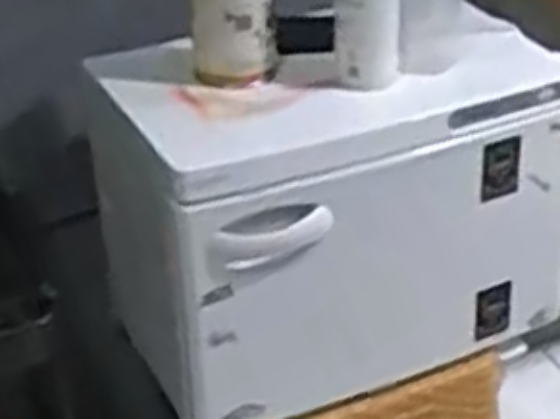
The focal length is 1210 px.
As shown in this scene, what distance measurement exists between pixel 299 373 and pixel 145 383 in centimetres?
31.5

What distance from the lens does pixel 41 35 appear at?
1.43 m

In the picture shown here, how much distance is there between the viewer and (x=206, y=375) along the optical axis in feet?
3.93

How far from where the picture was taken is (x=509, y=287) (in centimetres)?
133.0

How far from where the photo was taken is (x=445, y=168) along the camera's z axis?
121.4 cm

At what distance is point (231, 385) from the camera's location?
1216 mm

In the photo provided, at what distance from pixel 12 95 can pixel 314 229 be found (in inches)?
19.01

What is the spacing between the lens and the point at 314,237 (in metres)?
1.17

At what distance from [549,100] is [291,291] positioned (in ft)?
1.09

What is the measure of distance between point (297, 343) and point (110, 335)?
0.34 meters

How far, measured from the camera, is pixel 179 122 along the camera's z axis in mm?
1163

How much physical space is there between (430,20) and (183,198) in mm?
427

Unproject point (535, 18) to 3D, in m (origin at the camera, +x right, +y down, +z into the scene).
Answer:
(0.366, -0.274, 1.718)

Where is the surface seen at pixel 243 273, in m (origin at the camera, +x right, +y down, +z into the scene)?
(-0.034, 0.061, 1.158)

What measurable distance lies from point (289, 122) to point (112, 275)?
0.46 meters

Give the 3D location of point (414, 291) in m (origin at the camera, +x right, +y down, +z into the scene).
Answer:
(0.142, 0.086, 1.267)

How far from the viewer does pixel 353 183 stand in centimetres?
116.9

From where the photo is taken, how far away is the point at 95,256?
4.887ft
